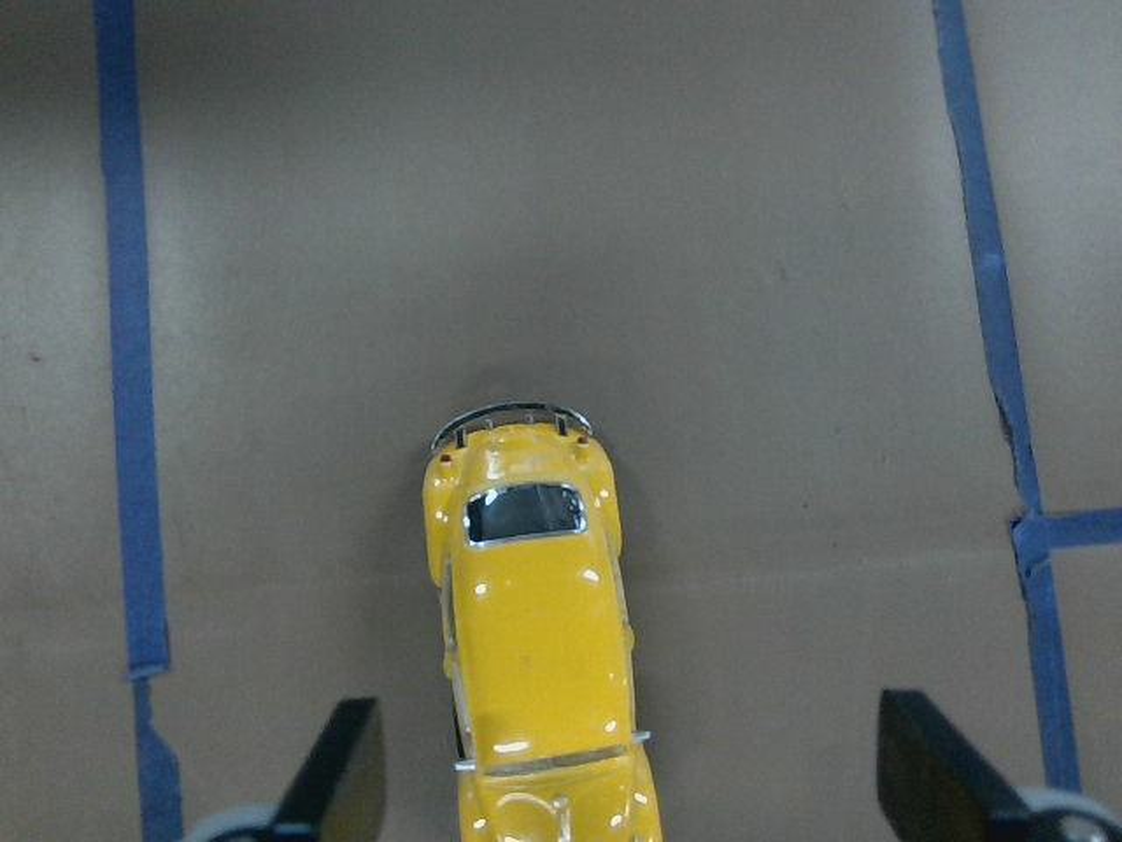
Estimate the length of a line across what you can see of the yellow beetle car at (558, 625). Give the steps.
Physical size ≈ 4.2 cm
Edges: (444, 639), (627, 617)
Apparent size = sqrt((627 - 444)^2 + (639 - 617)^2) = 184 px
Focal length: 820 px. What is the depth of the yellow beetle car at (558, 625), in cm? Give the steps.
Distance from the camera = focal length * physical size / apparent size = 820 * 4.2 / 184 = 18.7 cm
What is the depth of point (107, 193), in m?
0.22
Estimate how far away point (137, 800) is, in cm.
20.5
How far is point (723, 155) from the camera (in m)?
0.24
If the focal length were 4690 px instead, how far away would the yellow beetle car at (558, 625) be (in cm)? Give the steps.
Distance from the camera = focal length * physical size / apparent size = 4690 * 4.2 / 184 = 107.1 cm
